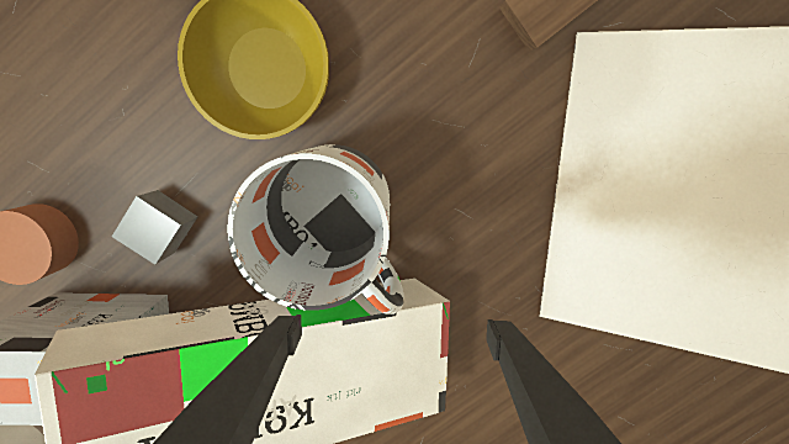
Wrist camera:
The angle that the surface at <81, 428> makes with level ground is 26°.
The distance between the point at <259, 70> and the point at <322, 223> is 99mm.
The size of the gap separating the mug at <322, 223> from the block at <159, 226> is 53mm.
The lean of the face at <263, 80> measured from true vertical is 90°.
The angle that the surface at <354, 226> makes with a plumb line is 90°.
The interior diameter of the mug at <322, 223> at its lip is 67mm.
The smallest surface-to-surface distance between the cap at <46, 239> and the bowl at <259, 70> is 121mm.
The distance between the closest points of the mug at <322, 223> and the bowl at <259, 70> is 12mm.
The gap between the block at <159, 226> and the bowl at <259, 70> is 62mm.
